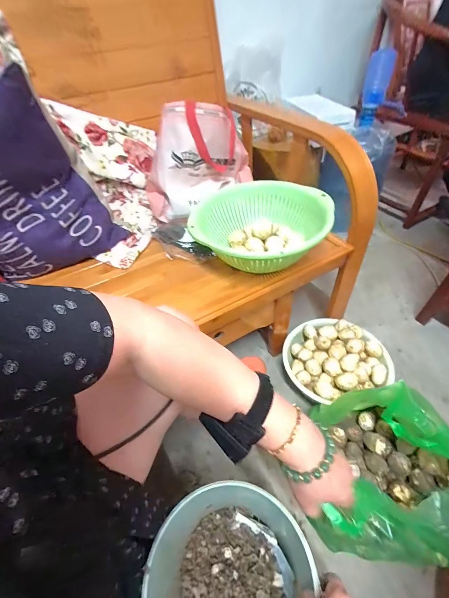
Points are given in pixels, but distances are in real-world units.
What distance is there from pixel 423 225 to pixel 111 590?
61.57 inches

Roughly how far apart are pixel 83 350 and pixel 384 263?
1.15 metres

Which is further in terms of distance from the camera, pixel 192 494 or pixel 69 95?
pixel 69 95

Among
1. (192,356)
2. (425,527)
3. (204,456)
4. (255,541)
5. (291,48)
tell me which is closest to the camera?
(192,356)

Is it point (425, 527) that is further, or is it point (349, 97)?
point (349, 97)

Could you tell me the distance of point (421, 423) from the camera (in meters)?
0.48

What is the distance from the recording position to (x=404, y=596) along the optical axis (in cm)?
50.0

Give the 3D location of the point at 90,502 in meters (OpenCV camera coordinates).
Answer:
(-0.160, 0.243, 0.328)

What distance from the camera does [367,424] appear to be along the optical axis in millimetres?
632

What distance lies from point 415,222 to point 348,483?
52.51 inches

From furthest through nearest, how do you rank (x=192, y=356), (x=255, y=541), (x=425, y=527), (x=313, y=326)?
(x=313, y=326)
(x=255, y=541)
(x=425, y=527)
(x=192, y=356)

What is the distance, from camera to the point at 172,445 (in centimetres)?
70.7

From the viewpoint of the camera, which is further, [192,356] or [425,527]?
[425,527]

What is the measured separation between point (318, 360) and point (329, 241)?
1.043 feet

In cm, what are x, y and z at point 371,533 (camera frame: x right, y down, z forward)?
(26.4, 42.1, 49.3)

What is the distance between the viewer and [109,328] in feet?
0.75

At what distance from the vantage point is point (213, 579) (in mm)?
460

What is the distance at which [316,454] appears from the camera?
293 mm

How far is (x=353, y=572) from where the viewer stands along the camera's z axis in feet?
1.76

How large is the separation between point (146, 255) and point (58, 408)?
42.7cm

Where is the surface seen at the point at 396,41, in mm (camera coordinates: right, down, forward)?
(681, -1025, 1089)

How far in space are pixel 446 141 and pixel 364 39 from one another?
585 mm

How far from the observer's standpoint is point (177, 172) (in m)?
0.68
